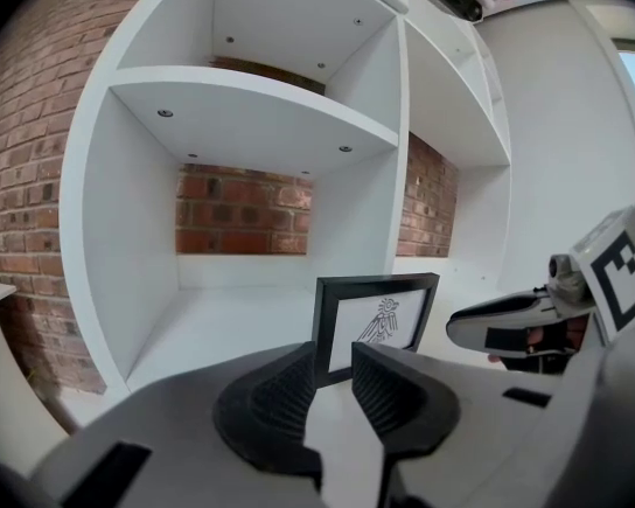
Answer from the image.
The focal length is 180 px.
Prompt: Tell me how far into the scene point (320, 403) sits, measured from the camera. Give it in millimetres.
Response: roughly 129 mm

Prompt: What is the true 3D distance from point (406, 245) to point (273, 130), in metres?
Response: roughly 0.666 m

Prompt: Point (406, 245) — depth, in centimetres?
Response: roughly 67.0 cm

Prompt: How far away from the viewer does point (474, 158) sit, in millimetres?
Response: roughly 489 mm

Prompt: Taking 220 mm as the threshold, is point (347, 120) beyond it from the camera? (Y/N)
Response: N

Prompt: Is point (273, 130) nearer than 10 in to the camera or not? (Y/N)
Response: Y

